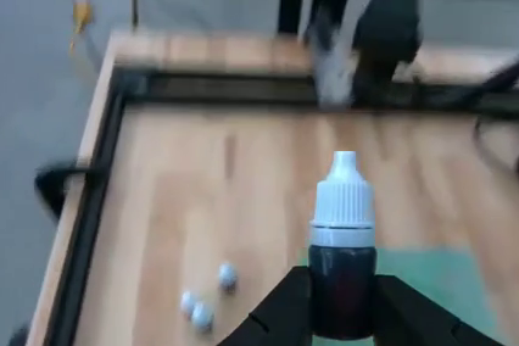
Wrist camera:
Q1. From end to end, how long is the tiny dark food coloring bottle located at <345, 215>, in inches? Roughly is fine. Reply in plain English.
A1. It's 2 in long.

